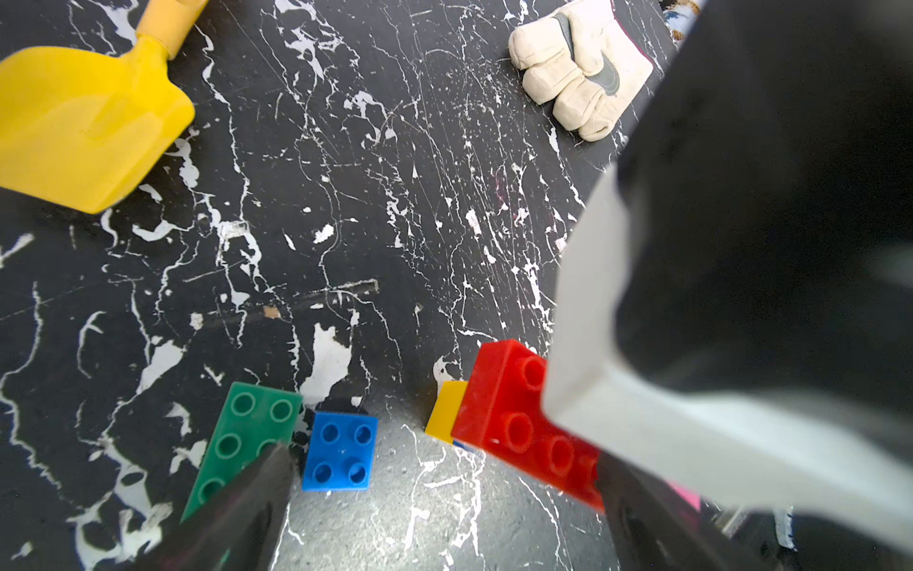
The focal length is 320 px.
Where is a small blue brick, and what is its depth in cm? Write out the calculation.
Location: (340, 453)
Endpoints: (308, 449), (373, 458)
Apparent size = √((373 - 308)² + (458 - 449)²) = 66 px
Actual size ≈ 3.1 cm
Depth = focal length × actual size / apparent size = 320 × 3.1 / 66 = 15.0 cm
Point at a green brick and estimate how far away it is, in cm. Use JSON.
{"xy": [258, 417], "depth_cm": 14.3}
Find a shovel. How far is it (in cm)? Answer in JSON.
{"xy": [93, 112], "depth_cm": 15.7}
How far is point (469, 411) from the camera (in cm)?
9.9
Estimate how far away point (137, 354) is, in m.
0.147
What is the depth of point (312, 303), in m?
0.184
